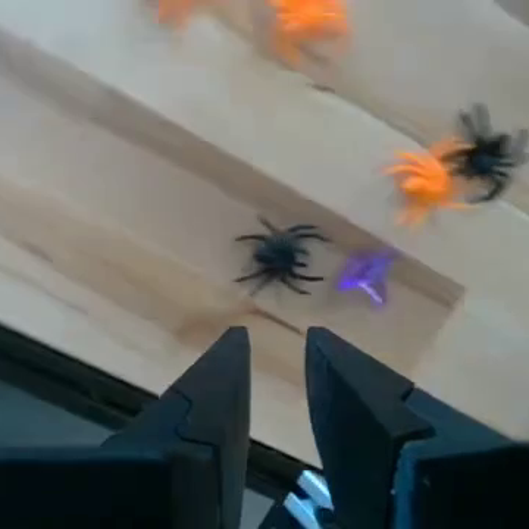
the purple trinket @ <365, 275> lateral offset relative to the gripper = 39mm to the right
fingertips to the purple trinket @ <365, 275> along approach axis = 76mm
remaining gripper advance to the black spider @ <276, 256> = 75mm
